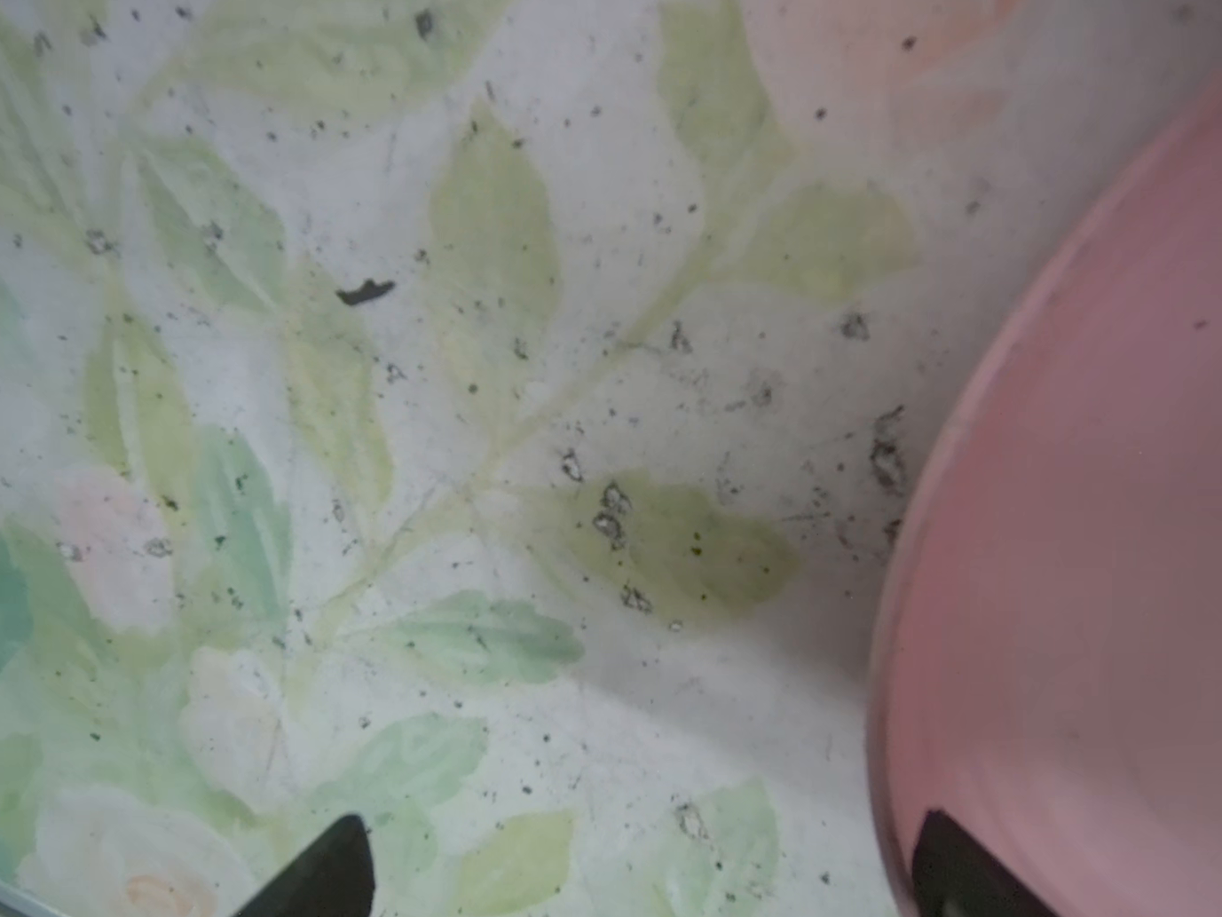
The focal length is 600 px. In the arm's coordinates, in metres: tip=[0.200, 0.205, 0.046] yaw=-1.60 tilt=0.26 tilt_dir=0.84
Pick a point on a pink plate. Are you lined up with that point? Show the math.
Pink plate: pixel (1187, 495)
Going straight down, the gripper lands at: (666, 708)
Gap right in the picture ≈ 0.083 m
Gap up in the picture ≈ 0.050 m
Picture right, in the arm's axes = (cos(yaw), sin(yaw)) = (cos(-1.60), sin(-1.60)) = (-0.029, -1.000)
Picture up, in the arm's axes = (-sin(yaw), cos(yaw)) = (1.000, -0.029)
Move = gap right × picture right + gap up × picture up = 0.083 × (-0.029, -1.000) + 0.050 × (1.000, -0.029) = (0.048, -0.084) m
New position = tip + move = (0.200, 0.205) + (0.048, -0.084) = (0.248, 0.121) m
Length of the move = √(0.048² + (-0.084)²) = 0.097 m
Lined up (within 0.02 m)? 0.097 ≥ 0.02, so no
